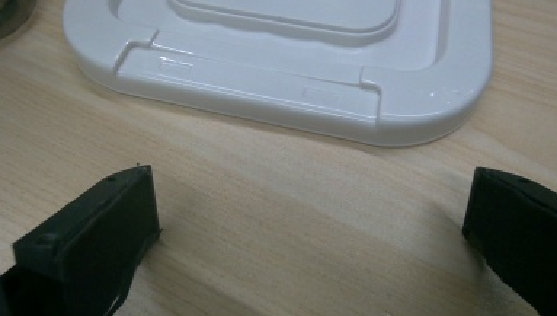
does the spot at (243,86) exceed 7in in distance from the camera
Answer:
No
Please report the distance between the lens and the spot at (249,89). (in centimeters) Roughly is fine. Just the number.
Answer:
11
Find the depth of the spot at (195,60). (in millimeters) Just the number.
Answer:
115
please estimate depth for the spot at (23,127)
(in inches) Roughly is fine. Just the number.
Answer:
5
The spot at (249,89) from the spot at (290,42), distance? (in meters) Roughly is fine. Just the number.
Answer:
0.03
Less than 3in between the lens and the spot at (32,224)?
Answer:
No
